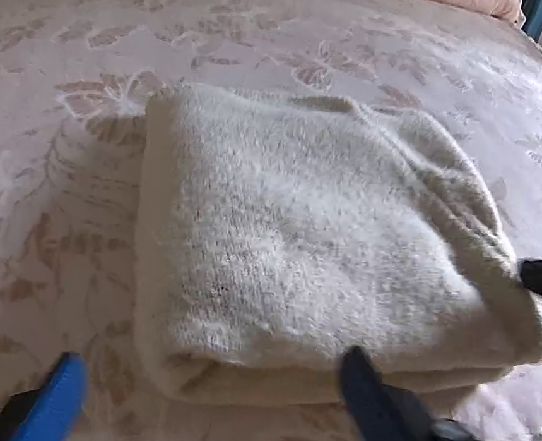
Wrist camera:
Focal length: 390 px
[request] depth check: point (19, 267) vs point (362, 6), which is farther
[reply] point (362, 6)
[request] Could you work out the distance between point (19, 267) and the fluffy cream-white garment at (313, 242)? (in centimetres)
[reply] 19.0
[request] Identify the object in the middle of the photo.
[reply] It is a folded piece of fluffy, cream-white fabric.
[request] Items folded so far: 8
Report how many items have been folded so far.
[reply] So far, 8 items have been folded.
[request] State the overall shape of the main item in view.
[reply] It is roughly rectangular, with soft, rounded corners.
[request] Figure out whether point (60, 126) or the fluffy cream-white garment at (313, 242) is nearer the camera.
[reply] fluffy cream-white garment at (313, 242)
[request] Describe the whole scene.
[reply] A fluffy cream-white piece of fabric lies neatly folded on a pale pinkish cover with a floral pattern. Blurry dark and blue gripper parts show along the bottom and right edges, and a bit of peach-coloured material is visible in the top right corner.
